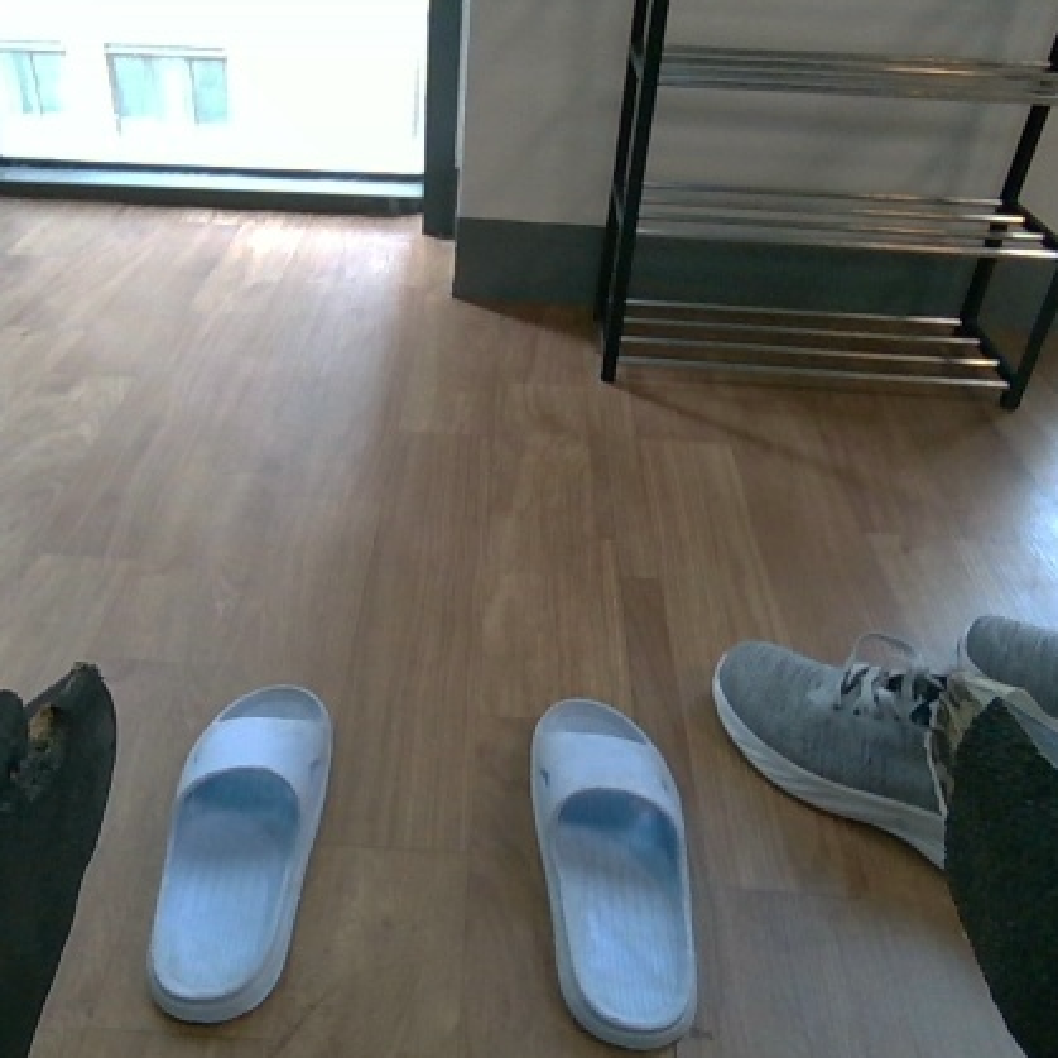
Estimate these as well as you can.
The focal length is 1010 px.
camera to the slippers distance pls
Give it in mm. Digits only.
646
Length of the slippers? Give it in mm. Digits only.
235
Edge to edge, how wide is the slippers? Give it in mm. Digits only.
92
